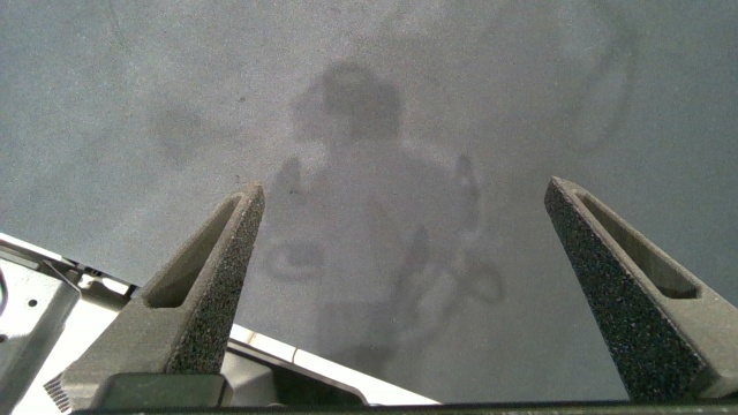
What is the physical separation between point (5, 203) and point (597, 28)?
1.174 feet

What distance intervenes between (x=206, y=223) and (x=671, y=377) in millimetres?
110

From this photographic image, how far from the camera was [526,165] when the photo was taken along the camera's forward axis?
9.12 inches

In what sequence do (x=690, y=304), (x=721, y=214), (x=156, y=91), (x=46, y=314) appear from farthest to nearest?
(x=46, y=314) → (x=721, y=214) → (x=156, y=91) → (x=690, y=304)

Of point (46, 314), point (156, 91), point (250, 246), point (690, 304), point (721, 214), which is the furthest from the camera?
point (46, 314)

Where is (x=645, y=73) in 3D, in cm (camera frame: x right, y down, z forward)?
(15.9, -7.9, 21.8)

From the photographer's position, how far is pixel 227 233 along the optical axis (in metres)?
0.096

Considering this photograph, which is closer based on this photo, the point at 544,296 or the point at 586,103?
the point at 586,103

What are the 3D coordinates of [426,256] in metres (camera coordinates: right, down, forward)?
(0.034, 0.032, 0.247)

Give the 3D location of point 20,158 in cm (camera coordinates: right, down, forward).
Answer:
(-20.3, -2.8, 21.3)

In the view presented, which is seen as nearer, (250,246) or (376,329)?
(250,246)

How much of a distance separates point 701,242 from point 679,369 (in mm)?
249

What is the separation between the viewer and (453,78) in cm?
21.4

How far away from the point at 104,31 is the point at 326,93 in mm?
121

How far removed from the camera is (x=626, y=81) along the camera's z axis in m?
0.219

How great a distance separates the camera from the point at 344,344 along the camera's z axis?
0.265 m

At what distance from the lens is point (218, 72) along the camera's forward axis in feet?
0.675

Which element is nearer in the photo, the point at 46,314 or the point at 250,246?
the point at 250,246

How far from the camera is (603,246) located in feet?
0.300

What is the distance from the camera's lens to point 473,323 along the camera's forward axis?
0.265m

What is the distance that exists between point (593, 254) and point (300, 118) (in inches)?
6.61

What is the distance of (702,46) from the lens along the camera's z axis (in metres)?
0.215

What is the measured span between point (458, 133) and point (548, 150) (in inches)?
2.27
